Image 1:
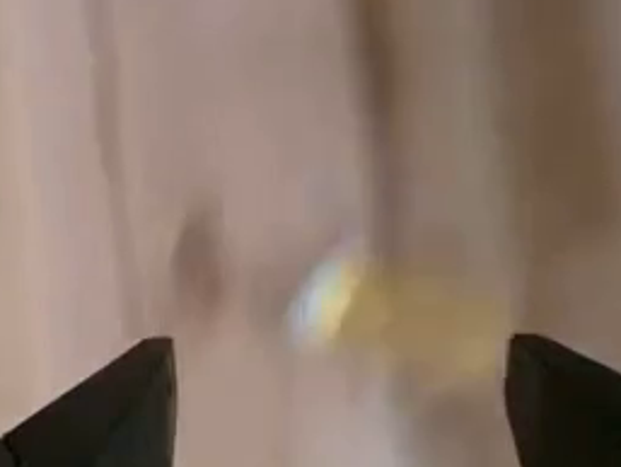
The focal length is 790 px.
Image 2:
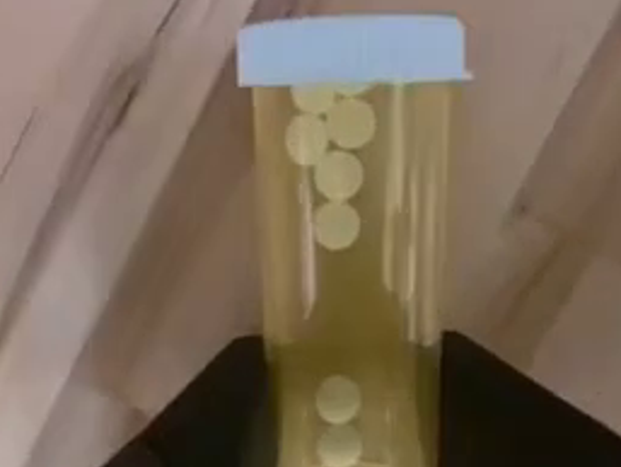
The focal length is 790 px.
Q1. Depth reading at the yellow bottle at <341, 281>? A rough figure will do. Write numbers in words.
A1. four inches

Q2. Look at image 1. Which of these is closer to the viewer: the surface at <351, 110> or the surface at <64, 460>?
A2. the surface at <64, 460>

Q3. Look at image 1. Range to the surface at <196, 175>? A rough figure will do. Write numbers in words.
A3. eleven inches

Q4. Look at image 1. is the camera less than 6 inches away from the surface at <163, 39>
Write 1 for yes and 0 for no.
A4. 0

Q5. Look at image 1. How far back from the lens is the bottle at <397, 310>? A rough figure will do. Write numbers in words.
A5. eleven inches

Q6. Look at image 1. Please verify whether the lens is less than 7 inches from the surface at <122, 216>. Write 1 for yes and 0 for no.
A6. 0

